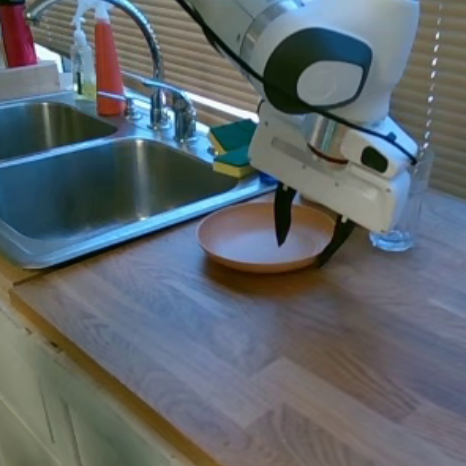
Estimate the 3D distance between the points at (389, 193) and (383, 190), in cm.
1.1
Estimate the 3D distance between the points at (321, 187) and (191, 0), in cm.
24.1
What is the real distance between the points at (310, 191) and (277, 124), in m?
0.086
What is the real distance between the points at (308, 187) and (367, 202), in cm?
7.5
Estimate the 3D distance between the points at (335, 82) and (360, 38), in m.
0.045
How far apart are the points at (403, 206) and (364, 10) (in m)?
0.216
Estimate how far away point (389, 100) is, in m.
0.647
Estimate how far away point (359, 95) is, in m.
0.594
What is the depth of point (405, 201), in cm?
69.4
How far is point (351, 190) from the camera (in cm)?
70.4
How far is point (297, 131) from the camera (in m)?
0.703
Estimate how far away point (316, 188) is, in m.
0.728
